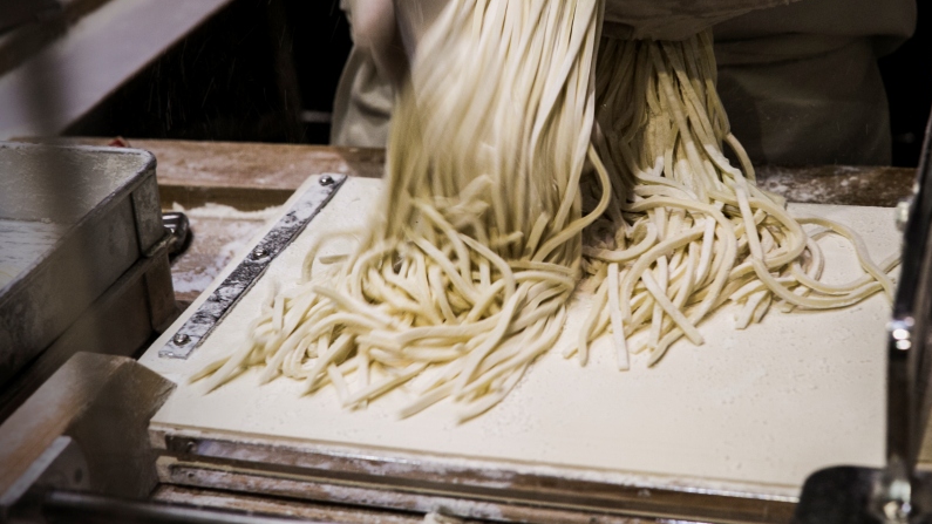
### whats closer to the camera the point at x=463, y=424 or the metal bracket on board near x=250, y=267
The point at x=463, y=424 is closer to the camera.

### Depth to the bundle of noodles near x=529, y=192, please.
The camera is 108.2 cm from the bundle of noodles near x=529, y=192.

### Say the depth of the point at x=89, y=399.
94.1 cm or so.

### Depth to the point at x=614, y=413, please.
Estimated at 96.9 cm.

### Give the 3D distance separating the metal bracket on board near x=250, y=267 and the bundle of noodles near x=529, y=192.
22.4 cm or so.

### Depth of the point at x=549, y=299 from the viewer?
It's 106.8 cm away.

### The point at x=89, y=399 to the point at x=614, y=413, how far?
Looks like 32.6 cm.

